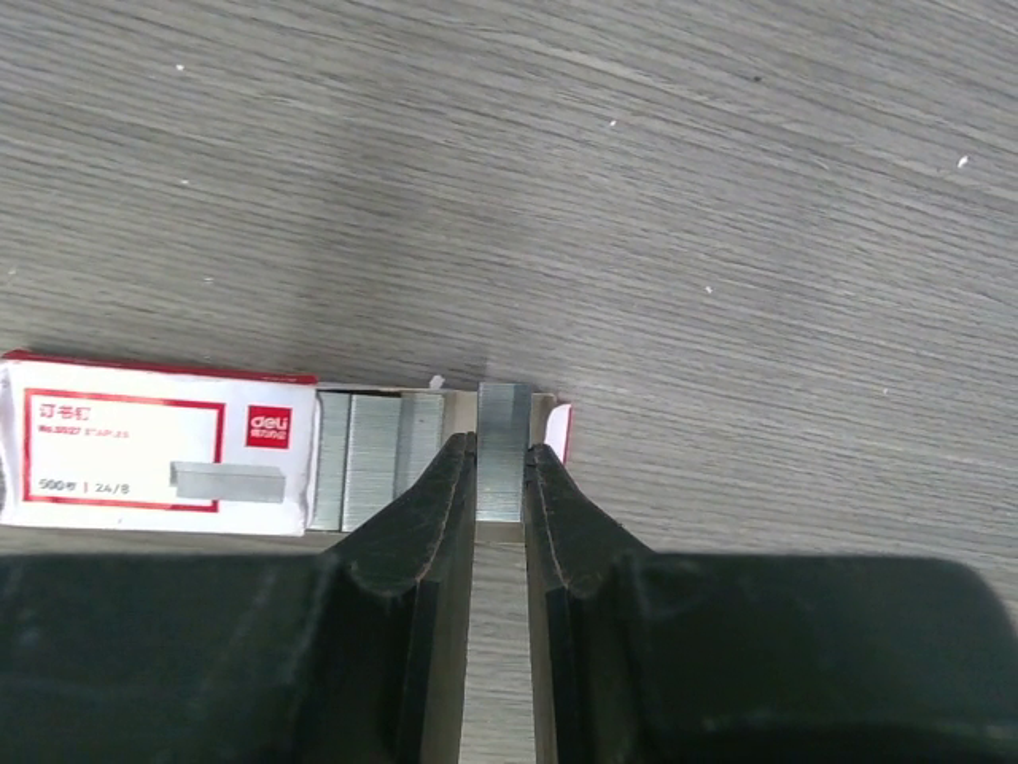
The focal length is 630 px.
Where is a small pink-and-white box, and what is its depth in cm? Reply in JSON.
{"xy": [151, 462], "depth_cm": 14.4}
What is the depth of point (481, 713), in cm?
18.4
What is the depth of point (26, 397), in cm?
13.8
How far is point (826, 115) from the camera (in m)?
0.177
